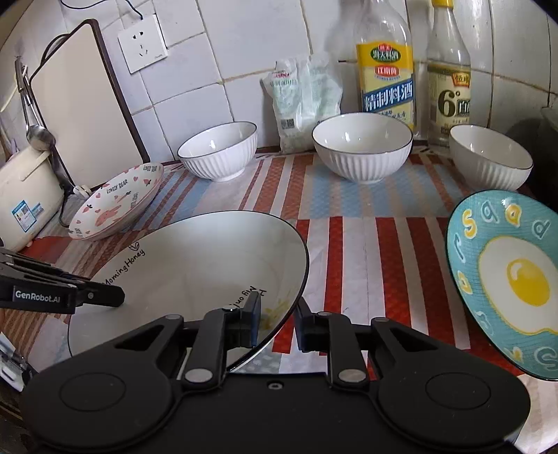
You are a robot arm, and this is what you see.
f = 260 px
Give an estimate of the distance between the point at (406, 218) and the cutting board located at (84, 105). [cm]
60.0
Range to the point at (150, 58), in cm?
32.7
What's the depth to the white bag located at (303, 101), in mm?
332
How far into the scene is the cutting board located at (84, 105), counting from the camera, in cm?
37.2
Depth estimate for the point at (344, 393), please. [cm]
5.2
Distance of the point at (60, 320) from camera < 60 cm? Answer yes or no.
Yes.
